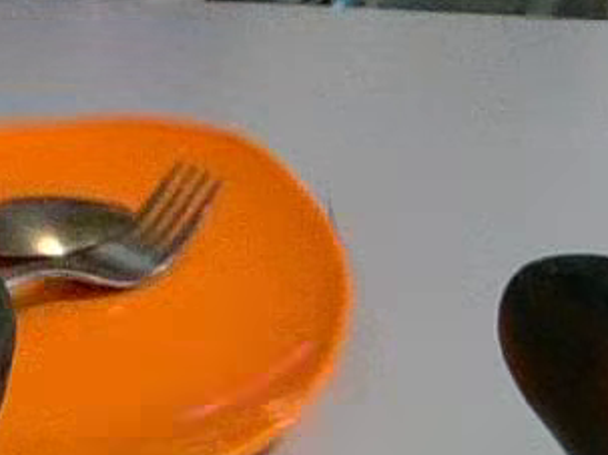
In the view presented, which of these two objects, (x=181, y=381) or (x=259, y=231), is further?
(x=259, y=231)

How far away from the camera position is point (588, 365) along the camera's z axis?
91mm

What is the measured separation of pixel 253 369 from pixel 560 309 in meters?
0.11

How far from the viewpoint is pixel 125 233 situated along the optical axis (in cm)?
24.9

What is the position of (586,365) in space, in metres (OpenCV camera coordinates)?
(0.030, 0.015, 0.092)

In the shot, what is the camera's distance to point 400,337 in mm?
227

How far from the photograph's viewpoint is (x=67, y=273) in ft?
0.73

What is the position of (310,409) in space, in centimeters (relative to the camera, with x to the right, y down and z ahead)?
(0.1, 4.3, 19.3)

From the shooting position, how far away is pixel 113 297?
22.6cm

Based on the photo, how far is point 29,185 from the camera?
0.945 feet

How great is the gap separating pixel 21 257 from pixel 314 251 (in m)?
0.09

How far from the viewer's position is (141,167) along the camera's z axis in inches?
11.93

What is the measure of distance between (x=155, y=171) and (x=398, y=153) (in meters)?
0.12

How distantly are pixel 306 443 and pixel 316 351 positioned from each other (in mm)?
22

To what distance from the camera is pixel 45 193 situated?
0.29 metres

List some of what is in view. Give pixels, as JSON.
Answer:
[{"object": "plate", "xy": [163, 365]}]
